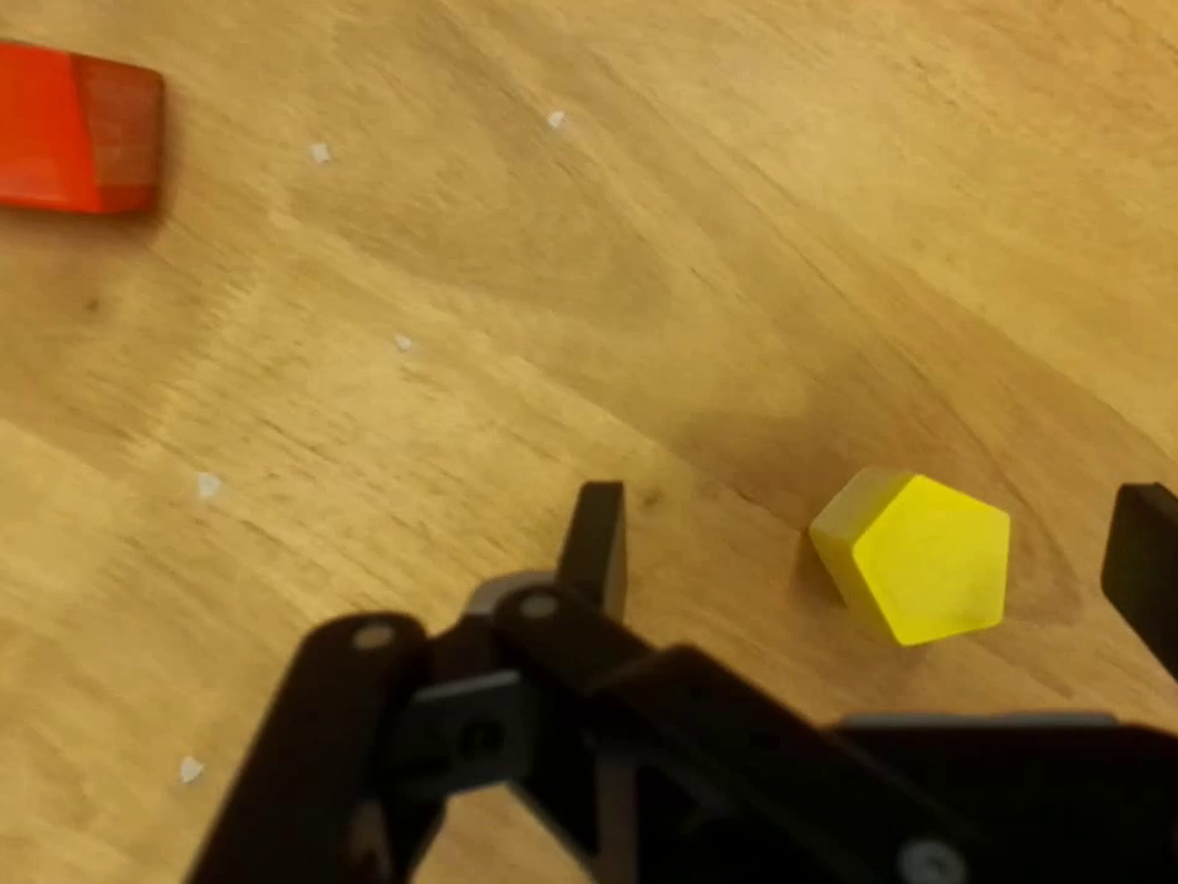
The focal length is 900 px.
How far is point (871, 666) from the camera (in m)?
0.256
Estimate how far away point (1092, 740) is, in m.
0.094
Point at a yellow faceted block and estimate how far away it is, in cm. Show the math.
Position in the image: (909, 538)
Edges: (817, 517), (1003, 600)
Size in the image = √((1003 - 817)² + (600 - 517)²) = 204 px
Actual size ≈ 5.2 cm
Distance = focal length · actual size / size in the image = 900 · 5.2 / 204 = 22.9 cm
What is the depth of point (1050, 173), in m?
0.261
